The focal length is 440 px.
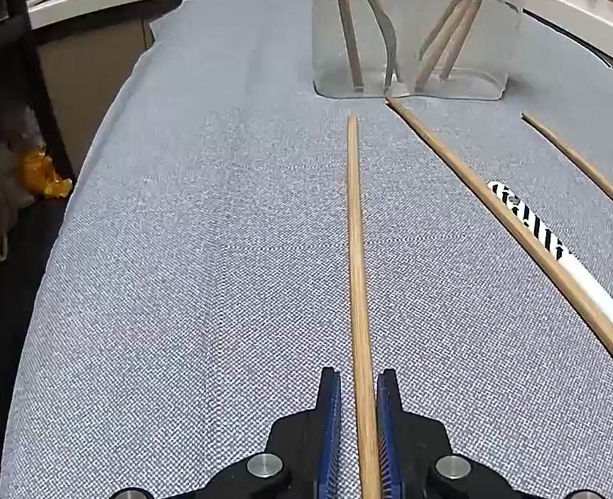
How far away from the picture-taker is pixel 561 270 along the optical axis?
0.157 metres

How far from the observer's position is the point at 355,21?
10.03 inches

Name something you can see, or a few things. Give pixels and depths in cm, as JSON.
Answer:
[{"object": "grey cloth", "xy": [217, 237], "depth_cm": 18.4}]

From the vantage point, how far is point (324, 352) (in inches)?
5.53

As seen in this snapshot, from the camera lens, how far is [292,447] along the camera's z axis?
0.084 metres

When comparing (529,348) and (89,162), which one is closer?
(529,348)

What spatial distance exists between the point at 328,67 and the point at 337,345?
0.670 ft

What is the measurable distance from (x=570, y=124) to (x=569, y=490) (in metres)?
0.258

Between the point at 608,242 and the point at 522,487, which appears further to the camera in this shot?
the point at 608,242

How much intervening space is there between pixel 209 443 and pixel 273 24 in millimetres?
445

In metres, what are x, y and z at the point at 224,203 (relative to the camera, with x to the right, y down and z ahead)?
(-0.039, -0.021, 0.202)

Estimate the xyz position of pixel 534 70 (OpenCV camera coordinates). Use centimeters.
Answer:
(20.3, -16.8, 33.7)

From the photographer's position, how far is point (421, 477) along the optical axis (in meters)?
0.072

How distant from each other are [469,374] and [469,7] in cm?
24.4

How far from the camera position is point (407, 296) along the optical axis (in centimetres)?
15.7

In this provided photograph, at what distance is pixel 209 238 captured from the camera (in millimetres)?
184

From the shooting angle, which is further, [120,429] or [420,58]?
[420,58]

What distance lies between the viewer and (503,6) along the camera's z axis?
24.9 cm
